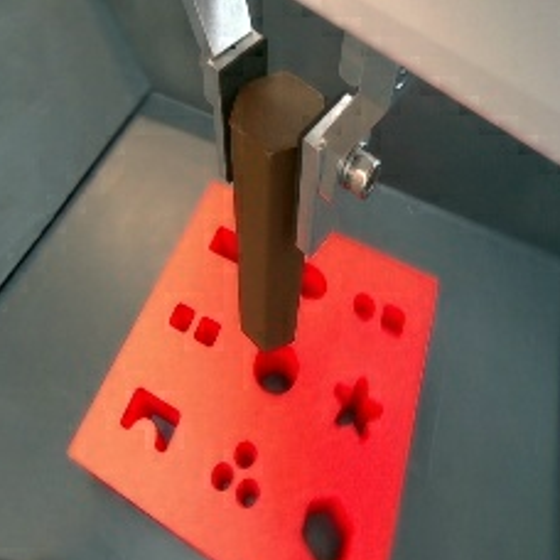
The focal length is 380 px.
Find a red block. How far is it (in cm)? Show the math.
Pixel: (286, 465)
Edge pixels: (133, 327), (403, 462)
Span in the image = √((403 - 133)² + (462 - 327)²) = 302 px
Real span ≈ 22.6 cm
Depth = focal length · real span / span in the image = 380 · 22.6 / 302 = 28.4 cm
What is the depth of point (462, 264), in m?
0.405
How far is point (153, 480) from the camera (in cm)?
27.2
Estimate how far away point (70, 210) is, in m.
0.447
